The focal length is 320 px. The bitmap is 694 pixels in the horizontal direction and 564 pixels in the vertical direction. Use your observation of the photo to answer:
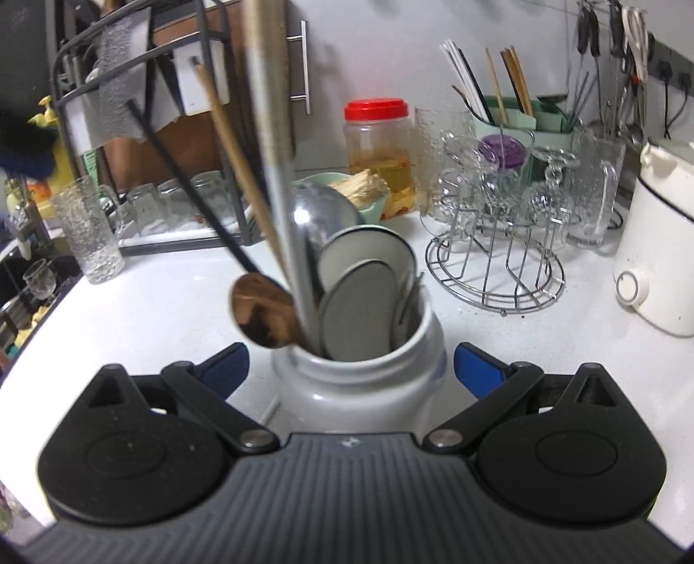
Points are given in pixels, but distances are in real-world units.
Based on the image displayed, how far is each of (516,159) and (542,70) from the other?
27.7 centimetres

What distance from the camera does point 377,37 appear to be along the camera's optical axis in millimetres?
398

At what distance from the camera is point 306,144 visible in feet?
1.685

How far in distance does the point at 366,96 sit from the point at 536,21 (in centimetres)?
33.0

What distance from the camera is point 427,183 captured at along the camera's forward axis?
0.441 m

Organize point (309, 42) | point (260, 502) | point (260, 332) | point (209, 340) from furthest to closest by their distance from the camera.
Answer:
point (309, 42), point (209, 340), point (260, 332), point (260, 502)

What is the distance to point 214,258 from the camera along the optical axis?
0.415 m

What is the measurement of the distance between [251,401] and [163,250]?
327 millimetres

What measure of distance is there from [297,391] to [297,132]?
0.483m

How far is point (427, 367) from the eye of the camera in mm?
106

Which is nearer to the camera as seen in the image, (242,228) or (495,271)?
(495,271)

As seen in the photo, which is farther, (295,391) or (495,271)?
(495,271)

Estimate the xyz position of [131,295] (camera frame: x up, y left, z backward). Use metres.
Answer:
(-0.037, 0.299, -0.361)

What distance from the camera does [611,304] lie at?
0.898 ft

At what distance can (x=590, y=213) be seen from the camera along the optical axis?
11.77 inches

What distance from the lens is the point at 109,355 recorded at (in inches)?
10.72

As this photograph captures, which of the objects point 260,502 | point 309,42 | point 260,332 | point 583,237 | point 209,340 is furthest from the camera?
point 309,42

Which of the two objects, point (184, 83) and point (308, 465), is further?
point (184, 83)

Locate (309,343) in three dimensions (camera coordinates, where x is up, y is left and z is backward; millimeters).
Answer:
(-25, 14, -104)

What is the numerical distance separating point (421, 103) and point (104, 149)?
22.53 inches

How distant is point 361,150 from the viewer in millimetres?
423

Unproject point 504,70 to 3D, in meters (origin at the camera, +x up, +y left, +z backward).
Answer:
(0.320, -0.247, -0.405)

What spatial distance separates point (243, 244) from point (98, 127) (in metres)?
0.310
